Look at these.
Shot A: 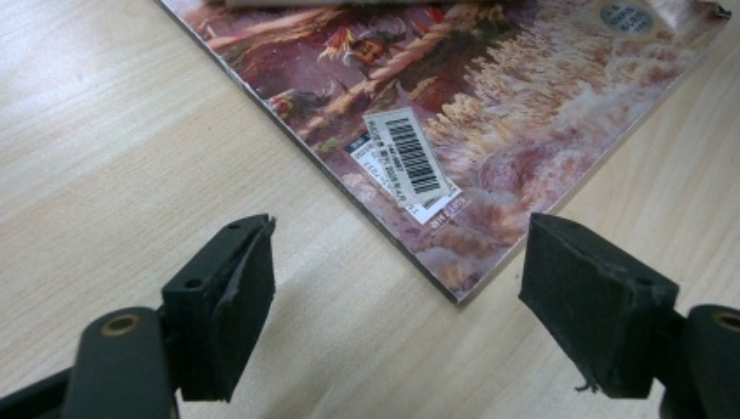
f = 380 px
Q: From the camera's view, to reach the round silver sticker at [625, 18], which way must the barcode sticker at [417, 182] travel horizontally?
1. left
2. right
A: 2. right
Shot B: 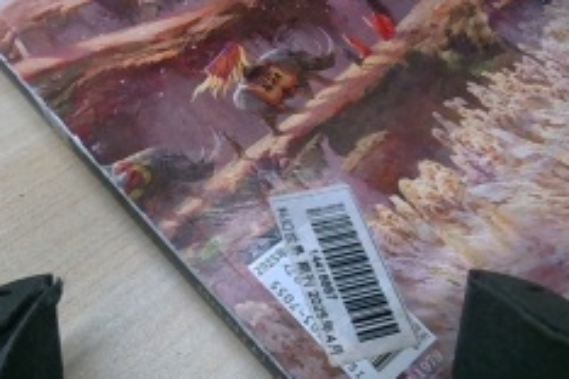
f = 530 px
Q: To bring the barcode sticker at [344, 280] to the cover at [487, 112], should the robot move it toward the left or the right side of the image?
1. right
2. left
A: 1. right
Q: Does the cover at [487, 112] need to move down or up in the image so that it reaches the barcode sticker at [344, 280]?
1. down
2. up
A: 1. down
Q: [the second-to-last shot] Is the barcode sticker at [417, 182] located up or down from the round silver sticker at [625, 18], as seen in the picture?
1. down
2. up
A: 1. down
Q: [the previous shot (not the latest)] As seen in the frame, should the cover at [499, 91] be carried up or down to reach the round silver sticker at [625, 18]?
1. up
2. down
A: 1. up
